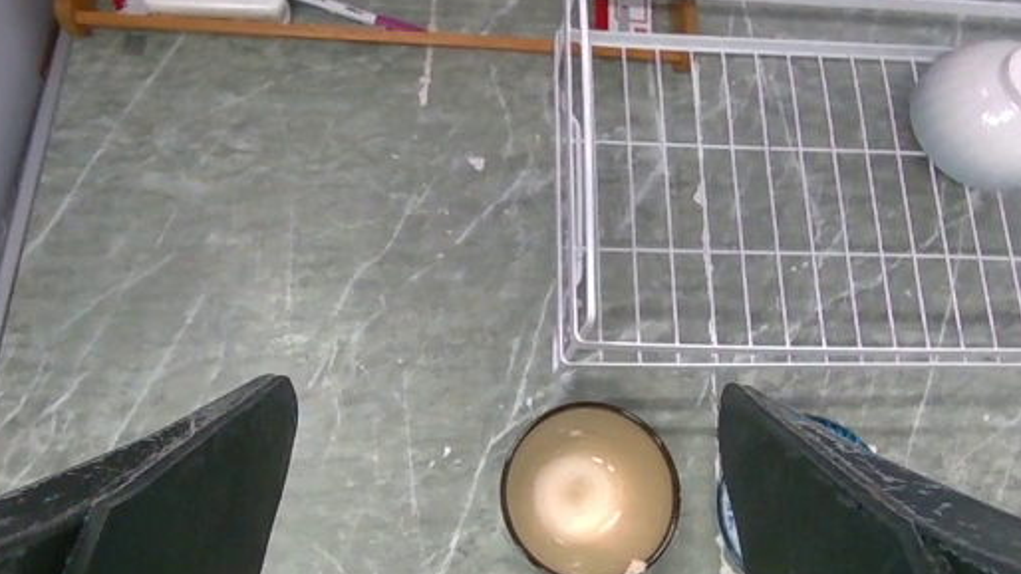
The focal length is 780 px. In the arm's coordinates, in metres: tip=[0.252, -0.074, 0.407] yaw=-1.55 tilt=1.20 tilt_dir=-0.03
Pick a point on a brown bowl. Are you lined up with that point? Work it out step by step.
Brown bowl: pixel (588, 487)
Going straight down, the gripper lands at: (445, 515)
Offset right in the image: about 0.096 m
Offset up in the image: about 0.019 m
Image right, in the arm's axes = (cos(yaw), sin(yaw)) = (cos(-1.55), sin(-1.55)) = (0.021, -1.000)
Image up, in the arm's axes = (-sin(yaw), cos(yaw)) = (1.000, 0.021)
Move = offset right * image right + offset up * image up = 0.096 * (0.021, -1.000) + 0.019 * (1.000, 0.021) = (0.021, -0.096) m
New position = tip + move = (0.252, -0.074) + (0.021, -0.096) = (0.273, -0.170) m
Length of the move = sqrt(0.021^2 + (-0.096)^2) = 0.098 m
Lined up (within 0.02 m)? 0.098 >= 0.02, so no
